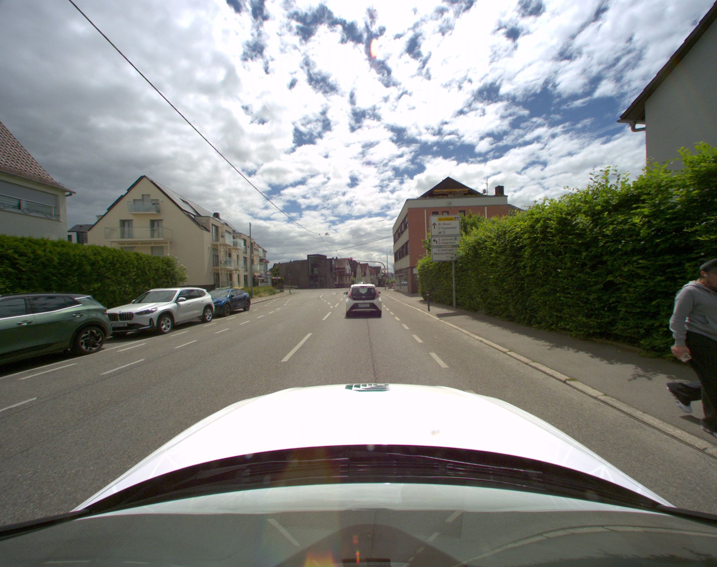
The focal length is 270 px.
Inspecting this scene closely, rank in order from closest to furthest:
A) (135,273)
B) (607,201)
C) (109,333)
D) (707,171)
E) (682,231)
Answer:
(707,171) → (682,231) → (607,201) → (109,333) → (135,273)

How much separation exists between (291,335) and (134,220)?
1172 inches

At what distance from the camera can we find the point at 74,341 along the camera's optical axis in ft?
22.1

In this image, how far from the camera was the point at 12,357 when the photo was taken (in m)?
5.38

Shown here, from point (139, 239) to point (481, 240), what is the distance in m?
30.9

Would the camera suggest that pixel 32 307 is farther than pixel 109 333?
No

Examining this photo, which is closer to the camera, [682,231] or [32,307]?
[682,231]

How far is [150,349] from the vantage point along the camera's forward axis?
7.09 m

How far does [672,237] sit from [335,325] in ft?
26.6

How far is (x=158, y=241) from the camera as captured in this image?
26509 mm

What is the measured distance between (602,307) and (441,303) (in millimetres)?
10968

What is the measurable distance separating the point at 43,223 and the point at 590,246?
2413 centimetres

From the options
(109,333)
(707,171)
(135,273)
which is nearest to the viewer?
(707,171)

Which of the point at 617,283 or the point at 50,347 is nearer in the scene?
the point at 617,283

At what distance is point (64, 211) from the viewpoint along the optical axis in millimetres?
15719

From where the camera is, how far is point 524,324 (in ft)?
26.1

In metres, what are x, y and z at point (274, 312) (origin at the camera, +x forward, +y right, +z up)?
(15.32, -5.09, -1.72)

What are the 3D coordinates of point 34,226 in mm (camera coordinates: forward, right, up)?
(14297, -17530, 2923)

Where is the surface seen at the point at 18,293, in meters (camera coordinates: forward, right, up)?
(8.47, -10.91, -0.34)

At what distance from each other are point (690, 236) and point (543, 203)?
137 inches

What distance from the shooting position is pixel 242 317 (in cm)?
1384

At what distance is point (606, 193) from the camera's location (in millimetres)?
5216

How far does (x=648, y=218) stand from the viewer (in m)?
4.37
